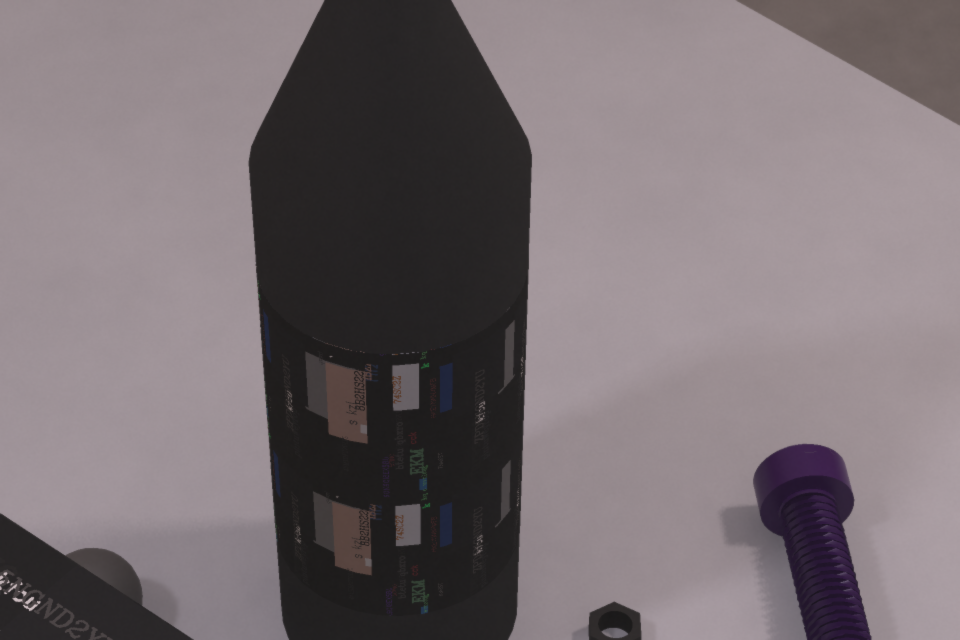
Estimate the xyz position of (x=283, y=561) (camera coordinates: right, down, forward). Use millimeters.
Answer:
(-60, 74, 736)

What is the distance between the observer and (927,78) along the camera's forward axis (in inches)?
83.12

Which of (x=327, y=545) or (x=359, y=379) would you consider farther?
(x=327, y=545)

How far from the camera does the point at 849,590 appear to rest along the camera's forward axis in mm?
749

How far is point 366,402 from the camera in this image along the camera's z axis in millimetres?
656

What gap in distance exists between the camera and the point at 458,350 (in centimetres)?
64.8

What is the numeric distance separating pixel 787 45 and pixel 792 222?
0.110m

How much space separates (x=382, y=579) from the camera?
70.7 cm

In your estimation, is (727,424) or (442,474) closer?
(442,474)

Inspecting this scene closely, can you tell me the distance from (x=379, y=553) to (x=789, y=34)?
38.1 cm

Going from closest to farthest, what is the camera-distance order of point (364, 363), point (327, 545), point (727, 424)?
point (364, 363), point (327, 545), point (727, 424)

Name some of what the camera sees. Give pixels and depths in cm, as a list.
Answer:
- nut (614,620): 76.5 cm

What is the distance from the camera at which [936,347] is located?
86.1 centimetres

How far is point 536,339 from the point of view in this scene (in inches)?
33.92

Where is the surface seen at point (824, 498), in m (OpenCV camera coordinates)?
(0.111, 0.058, 0.777)

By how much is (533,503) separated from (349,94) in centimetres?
23.8

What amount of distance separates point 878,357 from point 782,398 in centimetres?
4.2

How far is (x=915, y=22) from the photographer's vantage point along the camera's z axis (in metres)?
2.170
